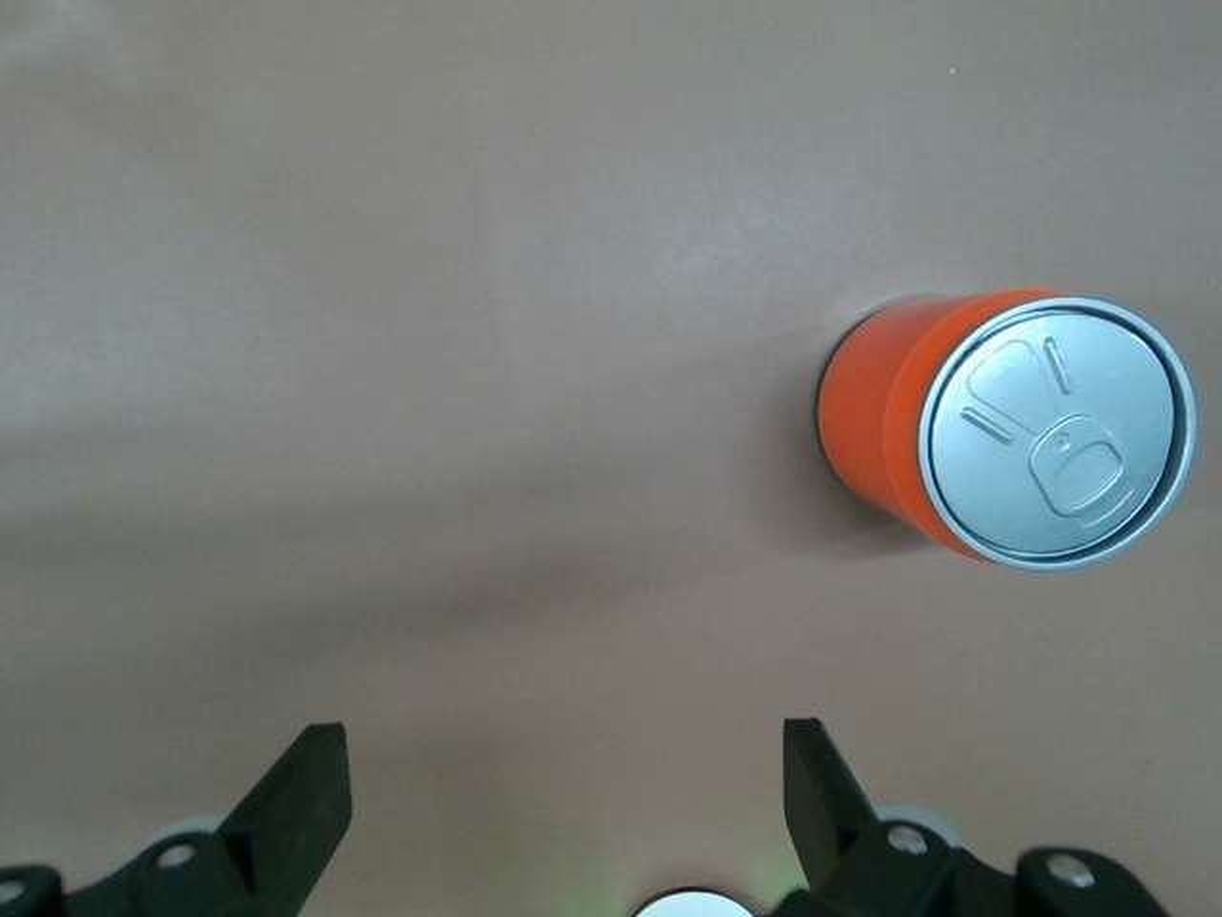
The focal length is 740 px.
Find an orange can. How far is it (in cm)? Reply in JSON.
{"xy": [1016, 421], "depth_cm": 43.9}
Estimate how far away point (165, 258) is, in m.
0.625
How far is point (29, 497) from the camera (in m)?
0.662
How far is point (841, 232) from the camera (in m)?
0.617
